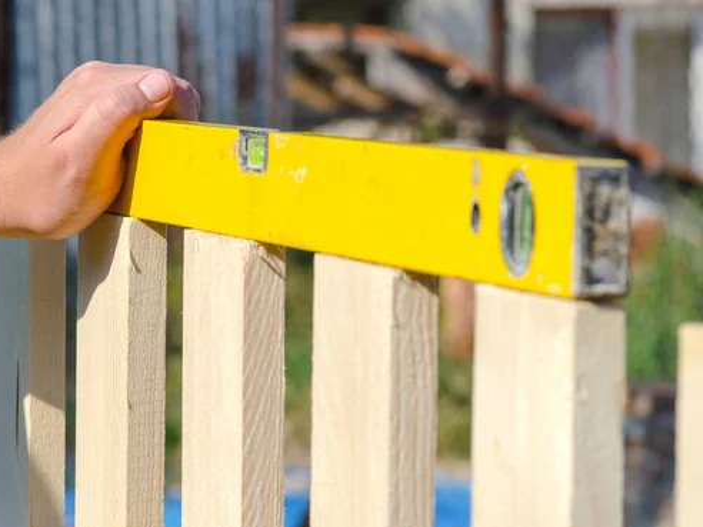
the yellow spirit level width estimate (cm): 5
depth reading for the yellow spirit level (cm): 105
